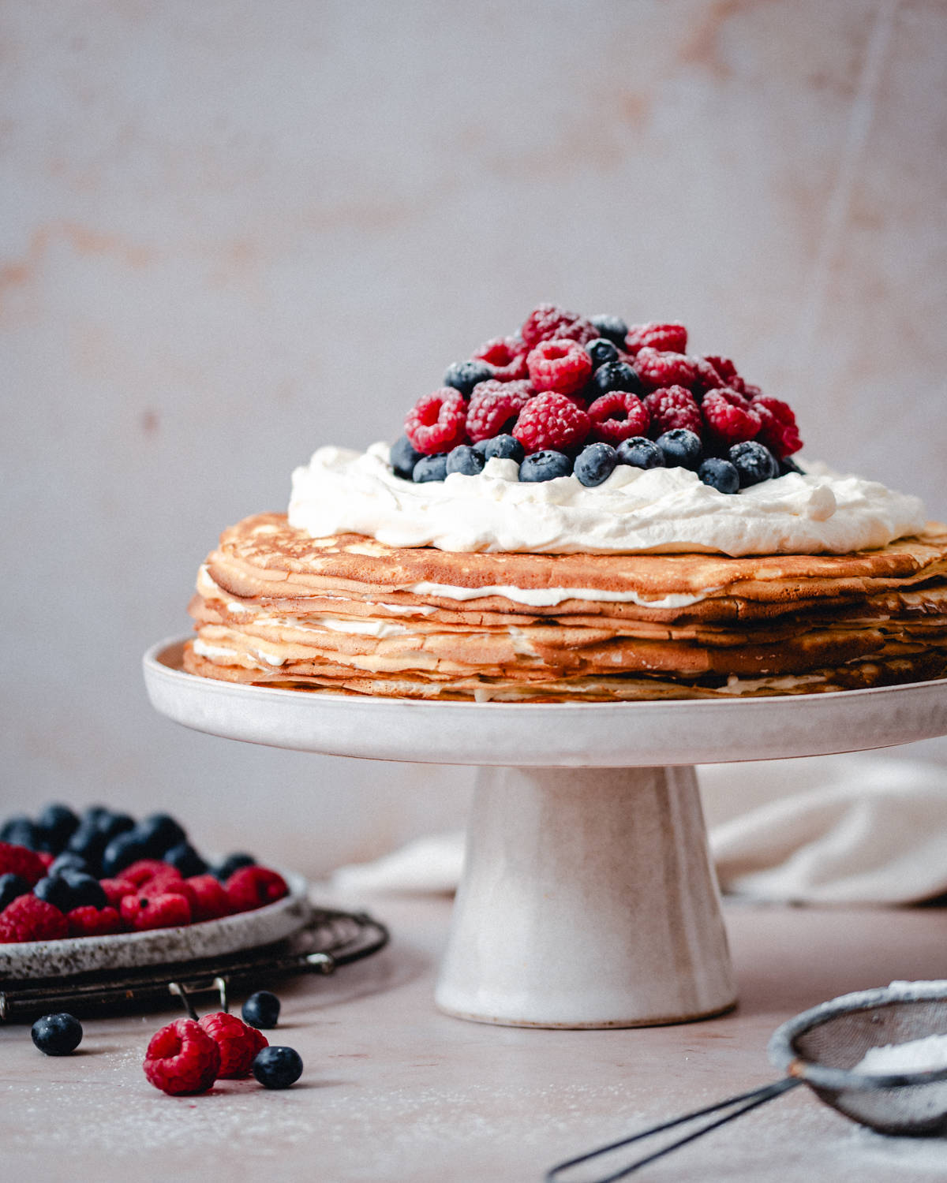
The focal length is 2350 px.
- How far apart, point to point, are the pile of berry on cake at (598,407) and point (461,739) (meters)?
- The distance is about 0.121 metres.
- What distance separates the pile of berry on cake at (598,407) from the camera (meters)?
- Close to 0.706 metres.
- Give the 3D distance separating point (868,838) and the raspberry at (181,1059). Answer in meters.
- About 0.354 metres, straight-line.
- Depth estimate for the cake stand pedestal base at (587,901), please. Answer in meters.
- 0.730 metres from the camera.
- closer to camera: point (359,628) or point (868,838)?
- Point (359,628) is closer to the camera.
